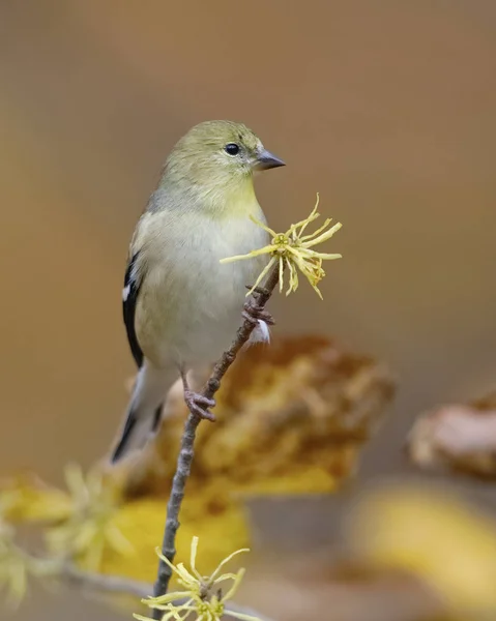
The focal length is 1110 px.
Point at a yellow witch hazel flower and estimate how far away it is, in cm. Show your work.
Pixel: (294, 253)
Edges: (221, 262), (341, 226)
Size in pixels = √((341 − 221)² + (262 − 226)²) = 125 px
Actual size ≈ 2.9 cm
Distance from the camera = focal length × actual size ÷ size in pixels = 1110 × 2.9 ÷ 125 = 25.8 cm
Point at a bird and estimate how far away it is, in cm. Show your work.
Pixel: (192, 269)
Edges: (139, 449), (232, 123)
Size in pixels = √((232 − 139)² + (449 − 123)²) = 339 px
Actual size ≈ 11.4 cm
Distance from the camera = focal length × actual size ÷ size in pixels = 1110 × 11.4 ÷ 339 = 37.3 cm
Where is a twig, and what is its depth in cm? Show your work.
Pixel: (191, 438)
Edges: (153, 615), (271, 270)
Size in pixels = √((271 − 153)² + (615 − 270)²) = 365 px
Actual size ≈ 9.6 cm
Distance from the camera = focal length × actual size ÷ size in pixels = 1110 × 9.6 ÷ 365 = 29.2 cm
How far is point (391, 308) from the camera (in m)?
0.514
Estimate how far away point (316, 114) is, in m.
0.515
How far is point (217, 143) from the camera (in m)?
0.367
